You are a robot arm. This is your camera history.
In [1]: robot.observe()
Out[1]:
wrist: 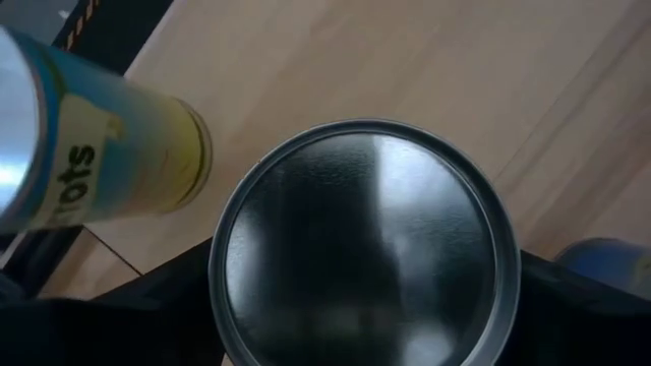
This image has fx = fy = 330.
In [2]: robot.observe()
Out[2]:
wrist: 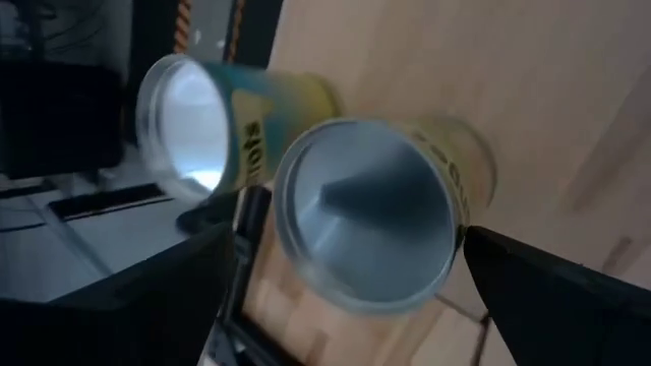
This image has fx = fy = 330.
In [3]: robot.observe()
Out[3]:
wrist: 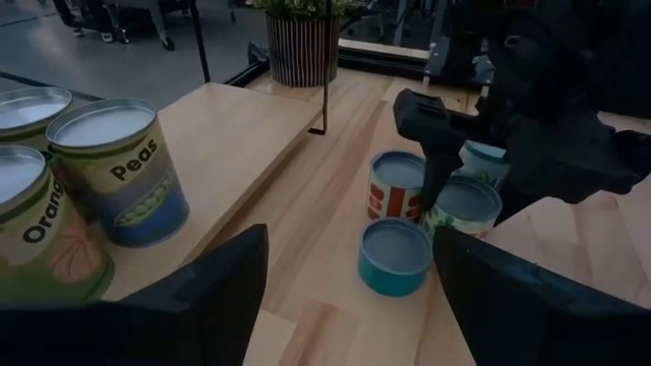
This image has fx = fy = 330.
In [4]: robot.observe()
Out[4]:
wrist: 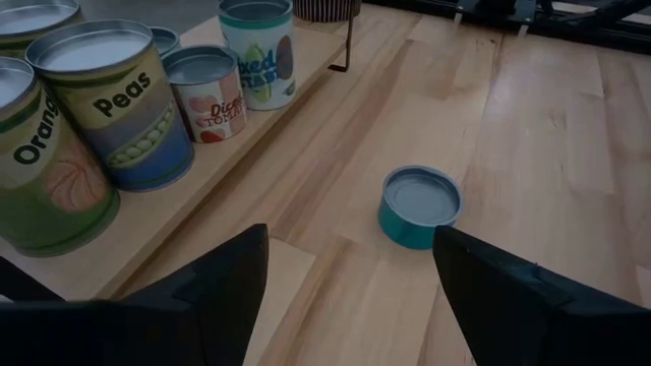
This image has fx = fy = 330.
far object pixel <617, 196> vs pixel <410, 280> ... pixel <617, 196>
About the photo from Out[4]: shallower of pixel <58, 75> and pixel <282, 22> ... pixel <58, 75>
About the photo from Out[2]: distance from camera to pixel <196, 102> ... 13.9 cm
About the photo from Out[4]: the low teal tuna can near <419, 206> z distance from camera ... 27.5 cm
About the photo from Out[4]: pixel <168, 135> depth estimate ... 24.5 cm
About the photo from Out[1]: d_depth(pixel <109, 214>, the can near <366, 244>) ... 5.4 cm
